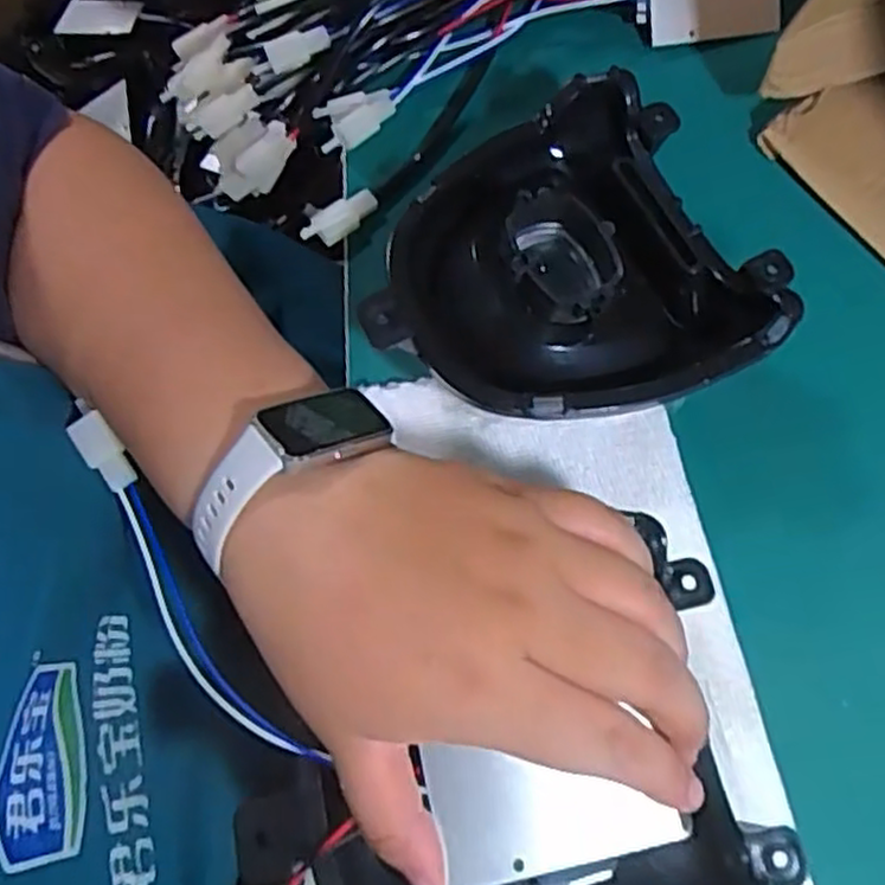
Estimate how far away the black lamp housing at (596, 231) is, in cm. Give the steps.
Endpoints: (373, 347), (675, 115)
Actual size ≈ 15.1 cm
Apparent size = √((675 - 373)² + (347 - 115)²) = 381 px
Focal length ≈ 820 px
Distance from the camera = focal length × actual size / apparent size = 820 × 15.1 / 381 = 32.5 cm
